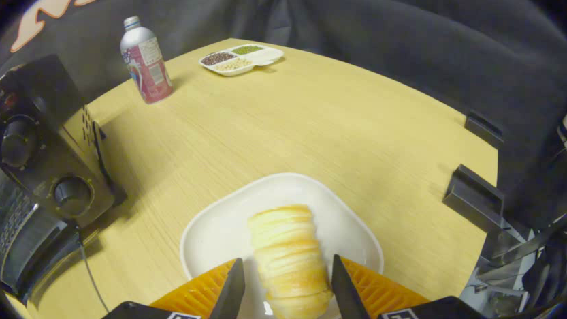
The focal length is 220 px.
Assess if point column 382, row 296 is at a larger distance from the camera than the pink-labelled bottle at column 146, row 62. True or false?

false

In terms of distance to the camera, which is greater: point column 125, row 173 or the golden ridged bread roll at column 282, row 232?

point column 125, row 173

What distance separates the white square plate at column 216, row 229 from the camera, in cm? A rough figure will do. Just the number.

17

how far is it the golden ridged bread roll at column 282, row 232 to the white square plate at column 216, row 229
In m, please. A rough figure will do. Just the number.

0.06

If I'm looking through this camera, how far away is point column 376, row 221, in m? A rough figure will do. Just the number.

0.17

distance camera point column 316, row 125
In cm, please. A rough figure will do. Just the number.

26

